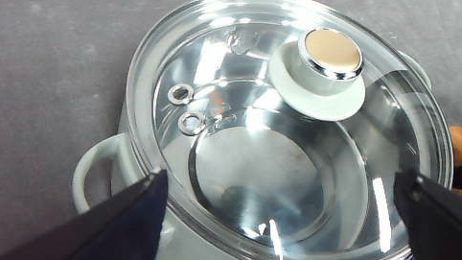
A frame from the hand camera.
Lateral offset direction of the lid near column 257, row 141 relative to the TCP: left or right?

left

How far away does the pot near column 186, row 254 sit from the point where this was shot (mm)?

about 257mm

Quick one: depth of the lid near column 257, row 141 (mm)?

about 382mm

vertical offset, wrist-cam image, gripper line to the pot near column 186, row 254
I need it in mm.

down 107mm

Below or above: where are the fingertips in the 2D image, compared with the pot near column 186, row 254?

above

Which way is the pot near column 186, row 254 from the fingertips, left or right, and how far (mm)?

left 56mm

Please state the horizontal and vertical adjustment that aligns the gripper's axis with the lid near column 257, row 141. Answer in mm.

left 22mm, down 102mm

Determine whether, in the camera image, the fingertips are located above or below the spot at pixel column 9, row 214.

above

